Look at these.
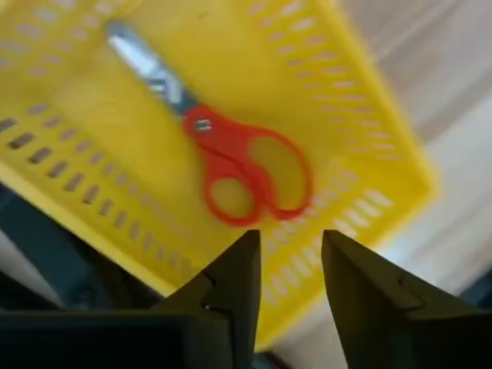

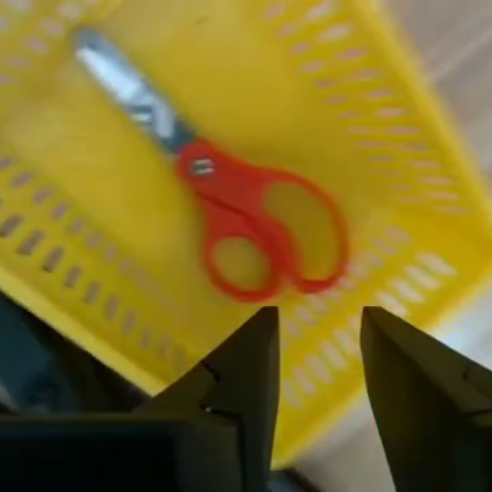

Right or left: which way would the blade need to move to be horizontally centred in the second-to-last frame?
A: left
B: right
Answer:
B
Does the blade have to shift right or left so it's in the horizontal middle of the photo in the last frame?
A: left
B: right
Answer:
B
